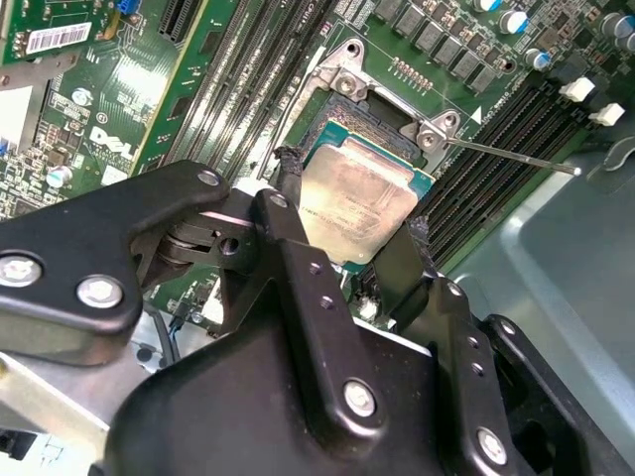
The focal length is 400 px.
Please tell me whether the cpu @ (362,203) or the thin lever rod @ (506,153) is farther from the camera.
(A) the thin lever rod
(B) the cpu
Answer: (A)
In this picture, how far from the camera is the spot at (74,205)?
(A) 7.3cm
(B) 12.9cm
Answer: (A)
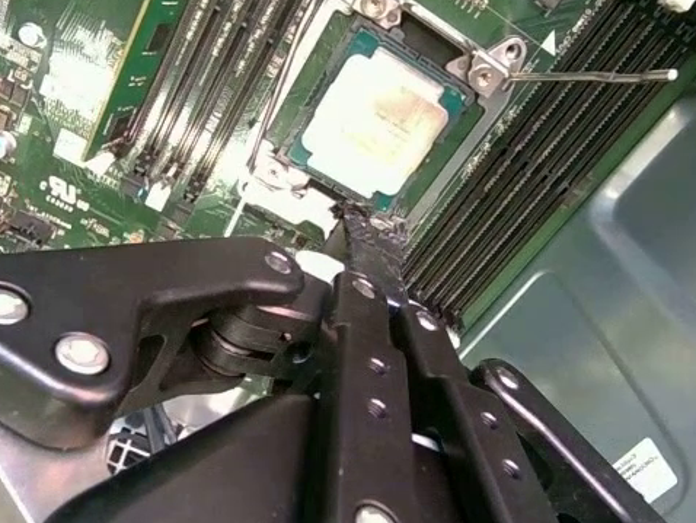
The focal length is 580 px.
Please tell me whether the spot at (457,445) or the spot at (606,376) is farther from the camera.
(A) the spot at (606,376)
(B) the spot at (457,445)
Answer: (A)
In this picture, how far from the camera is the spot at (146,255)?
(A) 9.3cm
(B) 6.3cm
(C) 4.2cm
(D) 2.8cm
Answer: (A)
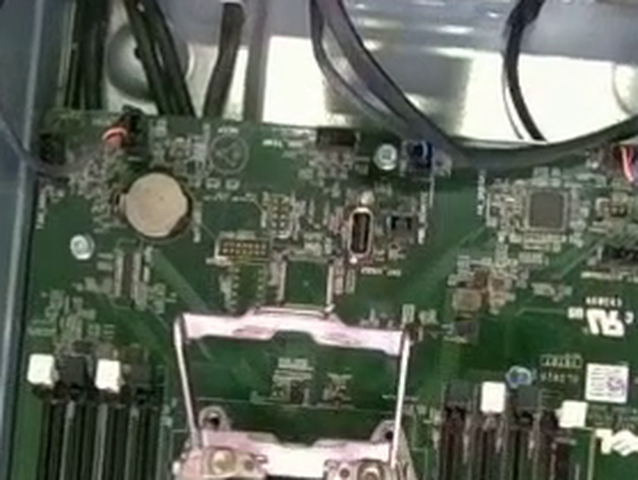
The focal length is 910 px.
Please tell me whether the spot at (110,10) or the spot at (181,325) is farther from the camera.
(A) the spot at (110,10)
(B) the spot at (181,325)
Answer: (A)
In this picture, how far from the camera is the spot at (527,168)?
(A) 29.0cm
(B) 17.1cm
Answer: (A)
